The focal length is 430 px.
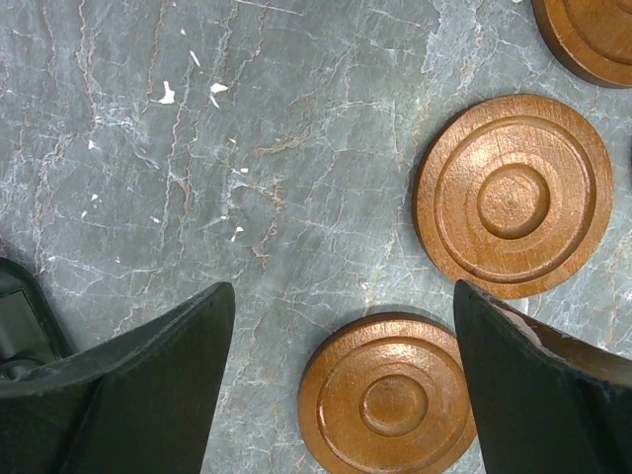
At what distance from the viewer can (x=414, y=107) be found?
220mm

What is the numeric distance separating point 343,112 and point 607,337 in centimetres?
20.9

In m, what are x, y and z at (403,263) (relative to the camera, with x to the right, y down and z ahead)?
(0.049, 0.015, 0.236)

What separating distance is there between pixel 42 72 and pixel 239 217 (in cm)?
11.6

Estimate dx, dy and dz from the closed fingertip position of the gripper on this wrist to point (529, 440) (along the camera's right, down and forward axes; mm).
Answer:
(35, 23, -64)

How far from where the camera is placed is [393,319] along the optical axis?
233 mm

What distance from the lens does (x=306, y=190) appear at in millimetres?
228

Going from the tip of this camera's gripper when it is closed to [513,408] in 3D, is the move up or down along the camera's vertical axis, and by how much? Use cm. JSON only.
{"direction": "down", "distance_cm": 2.0}

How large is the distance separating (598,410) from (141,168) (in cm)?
21.9

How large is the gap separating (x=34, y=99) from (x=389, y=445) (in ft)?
0.87

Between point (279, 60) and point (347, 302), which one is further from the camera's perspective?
point (347, 302)

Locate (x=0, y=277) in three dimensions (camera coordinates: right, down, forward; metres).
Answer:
(-0.153, 0.020, 0.217)

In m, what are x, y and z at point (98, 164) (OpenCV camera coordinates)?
(-0.110, -0.037, 0.225)

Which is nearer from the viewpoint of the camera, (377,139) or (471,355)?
(471,355)

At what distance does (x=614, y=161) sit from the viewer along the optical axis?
226 millimetres

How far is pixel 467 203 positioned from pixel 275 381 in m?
0.15

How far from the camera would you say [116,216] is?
23.0 cm

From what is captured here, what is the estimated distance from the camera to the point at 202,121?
0.22 meters

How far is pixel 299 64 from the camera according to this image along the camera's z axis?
0.708 ft

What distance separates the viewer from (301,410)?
0.795ft

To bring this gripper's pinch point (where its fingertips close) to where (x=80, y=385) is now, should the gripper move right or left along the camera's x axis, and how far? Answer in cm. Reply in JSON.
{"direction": "left", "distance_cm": 4.6}

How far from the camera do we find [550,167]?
0.22 meters

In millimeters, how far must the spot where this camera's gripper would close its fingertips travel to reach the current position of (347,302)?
94

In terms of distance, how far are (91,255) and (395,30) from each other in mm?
197
